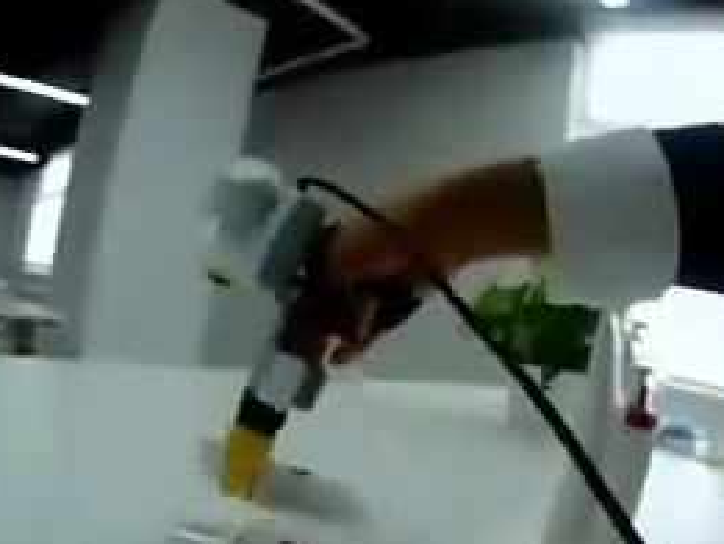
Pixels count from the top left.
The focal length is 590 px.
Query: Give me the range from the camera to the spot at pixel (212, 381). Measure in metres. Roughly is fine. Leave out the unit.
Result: 1.00
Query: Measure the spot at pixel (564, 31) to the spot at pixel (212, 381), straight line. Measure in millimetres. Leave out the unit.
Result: 2742
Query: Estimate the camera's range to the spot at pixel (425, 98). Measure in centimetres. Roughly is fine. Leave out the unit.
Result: 340
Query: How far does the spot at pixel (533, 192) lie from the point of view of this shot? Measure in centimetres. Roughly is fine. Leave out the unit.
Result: 32
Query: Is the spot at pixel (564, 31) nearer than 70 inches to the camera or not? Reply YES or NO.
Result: NO
